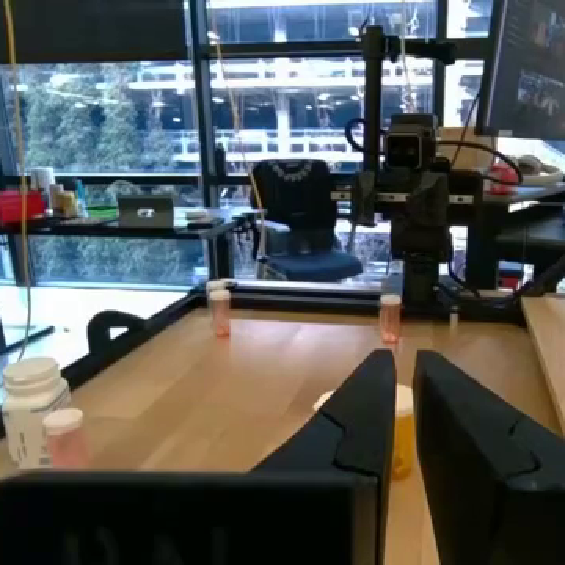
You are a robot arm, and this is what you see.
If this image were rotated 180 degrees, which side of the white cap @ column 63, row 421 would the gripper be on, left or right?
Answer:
left
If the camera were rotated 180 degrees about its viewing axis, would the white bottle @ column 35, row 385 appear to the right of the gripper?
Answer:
yes
